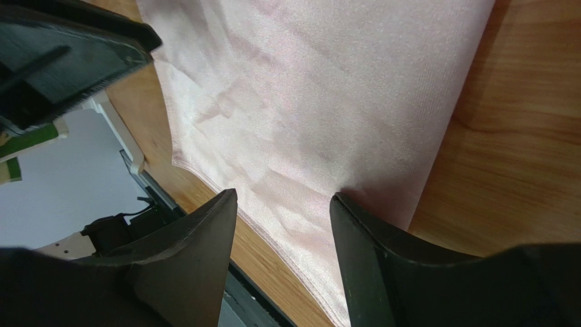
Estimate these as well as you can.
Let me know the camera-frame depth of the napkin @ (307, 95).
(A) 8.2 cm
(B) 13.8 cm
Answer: B
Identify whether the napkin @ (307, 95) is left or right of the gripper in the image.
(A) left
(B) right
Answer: B
